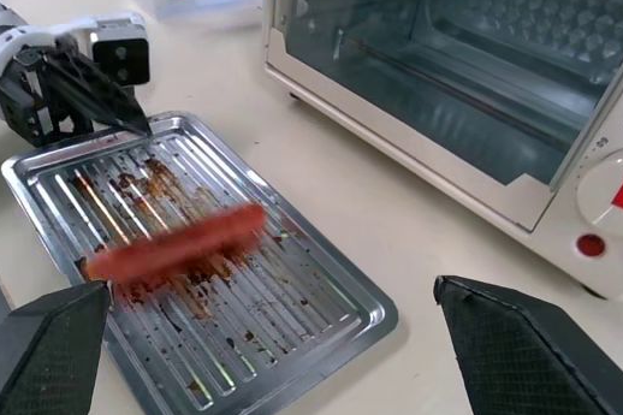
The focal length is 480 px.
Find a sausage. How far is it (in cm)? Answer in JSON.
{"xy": [146, 260], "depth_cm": 26.7}
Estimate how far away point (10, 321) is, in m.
0.074
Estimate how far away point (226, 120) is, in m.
0.410
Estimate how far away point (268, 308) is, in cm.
26.5
